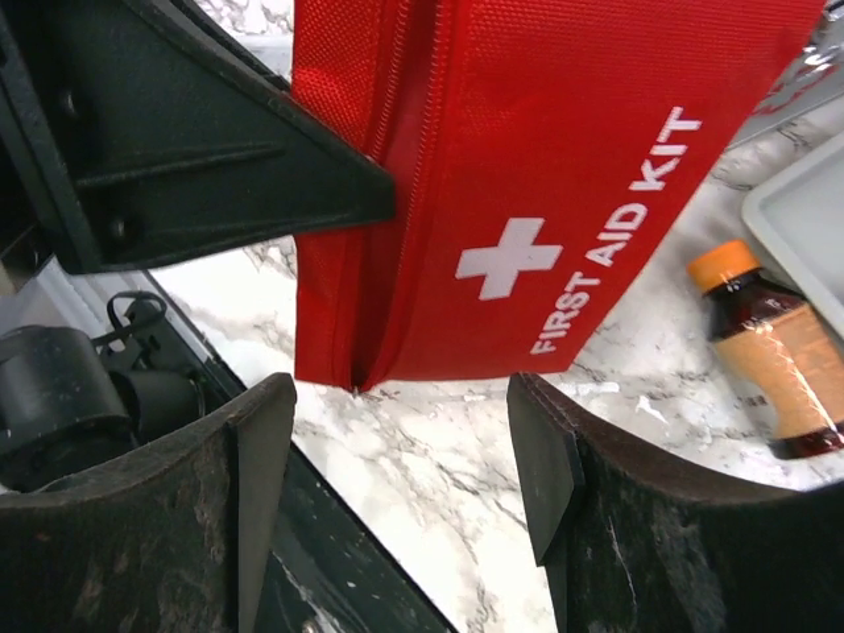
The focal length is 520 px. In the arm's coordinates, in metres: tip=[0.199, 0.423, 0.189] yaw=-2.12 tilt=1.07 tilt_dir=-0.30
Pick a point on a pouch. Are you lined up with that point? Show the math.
Pouch: pixel (528, 173)
Spot straight below the gripper: (526, 387)
Error right in the image ≈ 0.039 m
Error up in the image ≈ 0.055 m
Image right, in the arm's axes = (cos(yaw), sin(yaw)) = (cos(-2.12), sin(-2.12)) = (-0.522, -0.853)
Image up, in the arm's axes = (-sin(yaw), cos(yaw)) = (0.853, -0.522)
Move = error right × image right + error up × image up = 0.039 × (-0.522, -0.853) + 0.055 × (0.853, -0.522) = (0.027, -0.062) m
New position = tip + move = (0.199, 0.423) + (0.027, -0.062) = (0.226, 0.361) m
Length of the move = √(0.027² + (-0.062)²) = 0.068 m
Lined up (within 0.02 m)? 0.068 ≥ 0.02, so no
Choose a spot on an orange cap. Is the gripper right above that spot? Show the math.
Orange cap: pixel (724, 267)
Spot straight below the gripper: (526, 387)
Error right in the image ≈ 0.102 m
Error up in the image ≈ 0.053 m
Image right, in the arm's axes = (cos(yaw), sin(yaw)) = (cos(-2.12), sin(-2.12)) = (-0.522, -0.853)
Image up, in the arm's axes = (-sin(yaw), cos(yaw)) = (0.853, -0.522)
Move = error right × image right + error up × image up = 0.102 × (-0.522, -0.853) + 0.053 × (0.853, -0.522) = (-0.008, -0.115) m
New position = tip + move = (0.199, 0.423) + (-0.008, -0.115) = (0.191, 0.308) m
Length of the move = √((-0.008)² + (-0.115)²) = 0.115 m
Lined up (within 0.02 m)? 0.115 ≥ 0.02, so no
